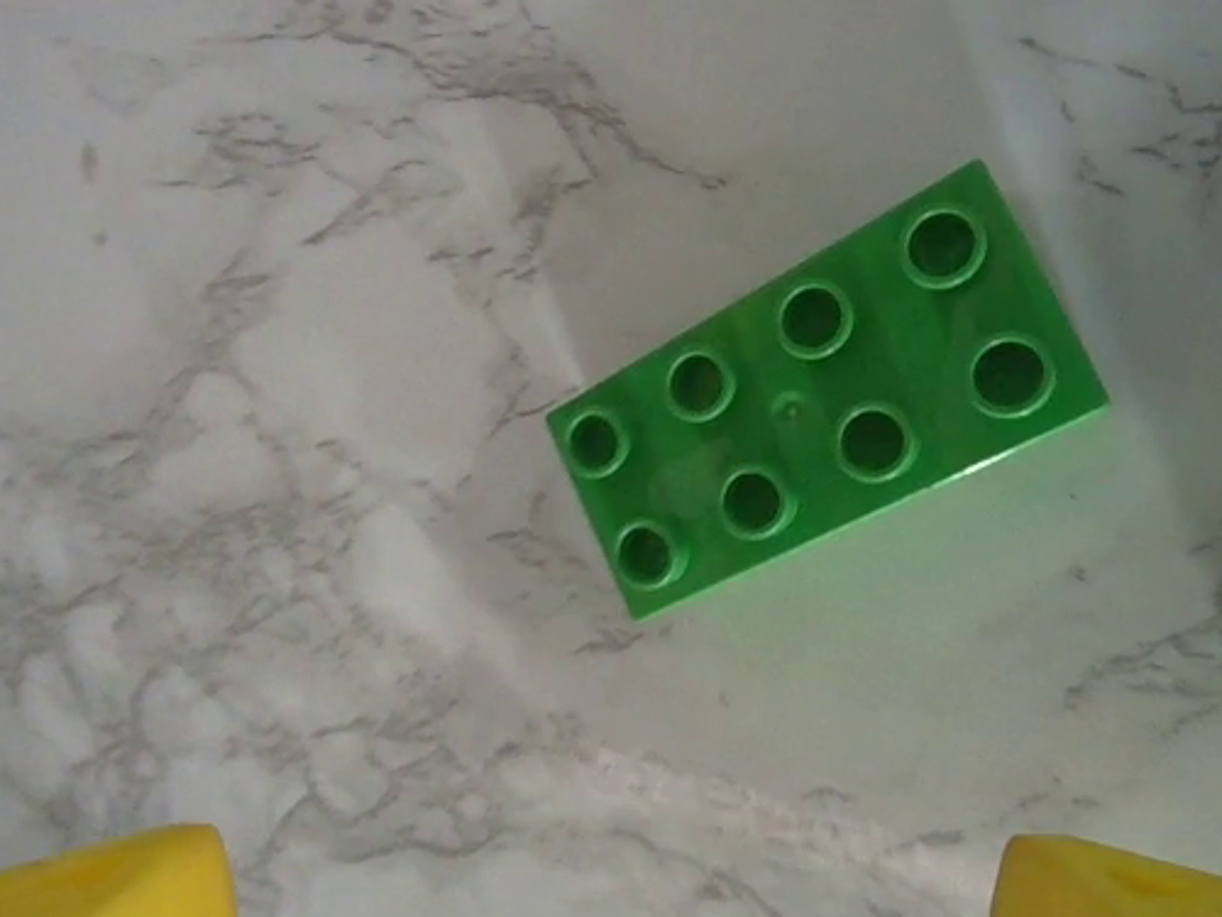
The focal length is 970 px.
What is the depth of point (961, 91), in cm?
12.4
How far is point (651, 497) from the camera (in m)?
0.12
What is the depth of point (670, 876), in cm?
15.1
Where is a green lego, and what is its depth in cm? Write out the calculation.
Location: (824, 419)
Edge pixels: (587, 511), (1048, 280)
Apparent size = √((1048 − 587)² + (511 − 280)²) = 516 px
Physical size ≈ 6.2 cm
Distance from the camera = focal length × physical size ÷ apparent size = 970 × 6.2 ÷ 516 = 11.7 cm
